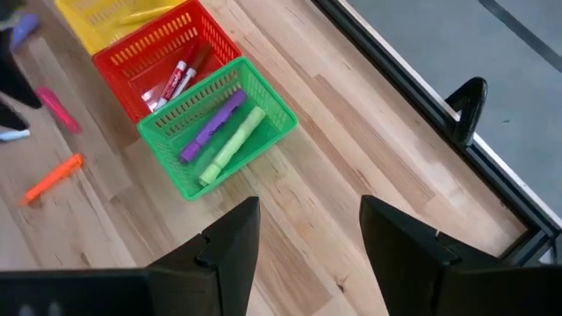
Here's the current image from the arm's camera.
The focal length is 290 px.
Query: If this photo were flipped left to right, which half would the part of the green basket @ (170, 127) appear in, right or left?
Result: Right
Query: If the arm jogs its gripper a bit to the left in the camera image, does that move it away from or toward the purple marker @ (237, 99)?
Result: Toward
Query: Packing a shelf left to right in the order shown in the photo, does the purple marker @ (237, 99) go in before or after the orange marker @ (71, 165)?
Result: After
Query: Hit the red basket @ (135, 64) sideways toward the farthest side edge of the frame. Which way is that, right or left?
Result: Right
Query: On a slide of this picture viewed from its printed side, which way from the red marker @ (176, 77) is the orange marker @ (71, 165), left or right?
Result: Left
